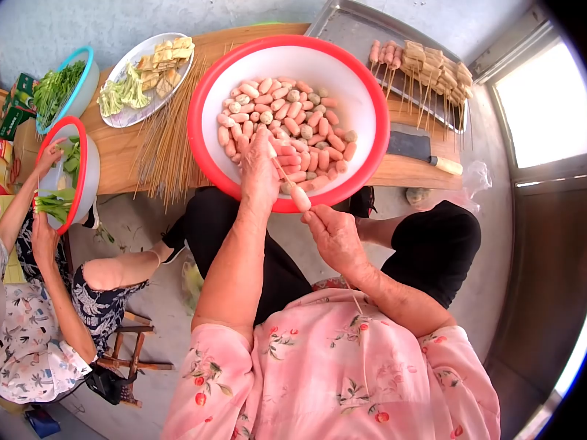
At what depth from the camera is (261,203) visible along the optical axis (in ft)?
1.05

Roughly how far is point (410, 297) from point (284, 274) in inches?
9.25

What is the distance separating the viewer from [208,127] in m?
0.42

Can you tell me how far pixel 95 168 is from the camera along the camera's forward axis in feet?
1.49

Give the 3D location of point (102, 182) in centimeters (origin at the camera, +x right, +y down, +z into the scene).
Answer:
(-56.1, -11.2, 48.5)

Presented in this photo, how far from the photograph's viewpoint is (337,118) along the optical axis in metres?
0.46

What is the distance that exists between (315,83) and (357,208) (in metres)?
0.40

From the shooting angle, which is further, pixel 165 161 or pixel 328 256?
pixel 165 161

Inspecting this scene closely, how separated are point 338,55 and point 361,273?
399mm

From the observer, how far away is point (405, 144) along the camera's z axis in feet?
1.54

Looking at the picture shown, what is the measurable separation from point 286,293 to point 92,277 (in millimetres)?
395

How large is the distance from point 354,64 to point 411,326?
1.532ft

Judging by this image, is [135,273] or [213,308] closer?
[213,308]

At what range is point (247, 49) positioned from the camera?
0.36 m

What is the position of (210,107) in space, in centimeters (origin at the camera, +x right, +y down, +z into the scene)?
(-16.7, -23.6, 40.5)

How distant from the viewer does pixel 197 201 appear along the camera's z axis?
13.20 inches

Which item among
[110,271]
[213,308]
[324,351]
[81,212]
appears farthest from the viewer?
[81,212]

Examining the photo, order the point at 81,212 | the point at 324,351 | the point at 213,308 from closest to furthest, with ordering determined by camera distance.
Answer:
the point at 324,351 < the point at 213,308 < the point at 81,212

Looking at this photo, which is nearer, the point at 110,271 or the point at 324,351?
the point at 324,351

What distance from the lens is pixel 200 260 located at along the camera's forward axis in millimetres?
333

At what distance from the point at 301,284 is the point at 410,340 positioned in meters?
0.26

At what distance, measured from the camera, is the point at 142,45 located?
1.545 feet

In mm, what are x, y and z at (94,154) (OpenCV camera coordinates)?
(-570, -193, 442)
